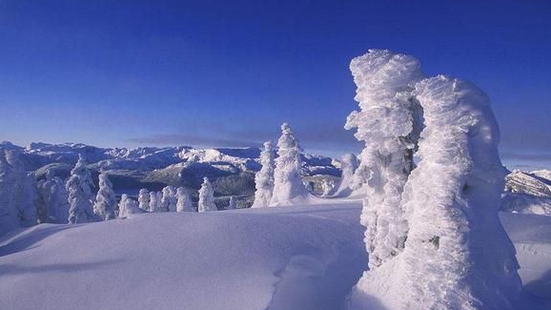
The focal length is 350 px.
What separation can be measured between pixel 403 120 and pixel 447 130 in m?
1.27

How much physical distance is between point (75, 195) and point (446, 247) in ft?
149

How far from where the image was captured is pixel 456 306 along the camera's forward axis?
625cm

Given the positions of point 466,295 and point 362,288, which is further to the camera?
point 362,288

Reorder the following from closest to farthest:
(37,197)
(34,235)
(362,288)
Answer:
(362,288) < (34,235) < (37,197)

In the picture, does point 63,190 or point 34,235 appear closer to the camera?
point 34,235

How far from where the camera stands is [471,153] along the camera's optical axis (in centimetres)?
701

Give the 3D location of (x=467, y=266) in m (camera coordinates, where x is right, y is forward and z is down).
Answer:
(3.60, 6.52, 2.09)

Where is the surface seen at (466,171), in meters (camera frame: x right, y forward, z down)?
(3.72, 6.79, 0.32)

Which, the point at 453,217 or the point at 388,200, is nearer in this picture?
the point at 453,217

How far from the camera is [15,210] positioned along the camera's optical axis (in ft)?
96.3

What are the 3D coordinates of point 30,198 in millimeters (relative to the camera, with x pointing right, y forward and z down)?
(-22172, 31717, 3988)

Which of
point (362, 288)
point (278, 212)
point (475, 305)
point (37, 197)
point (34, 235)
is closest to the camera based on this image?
point (475, 305)

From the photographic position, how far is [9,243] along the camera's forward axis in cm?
1382

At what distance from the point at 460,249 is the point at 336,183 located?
4523cm

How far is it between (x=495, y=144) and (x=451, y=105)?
1225 mm

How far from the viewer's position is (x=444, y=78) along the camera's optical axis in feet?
24.0

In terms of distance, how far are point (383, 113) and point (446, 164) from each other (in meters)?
1.99

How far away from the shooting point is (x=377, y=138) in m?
8.57

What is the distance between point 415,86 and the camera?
7.85 meters

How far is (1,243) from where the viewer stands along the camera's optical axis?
15748mm

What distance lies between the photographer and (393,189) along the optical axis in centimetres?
850

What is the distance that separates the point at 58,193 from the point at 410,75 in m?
41.2
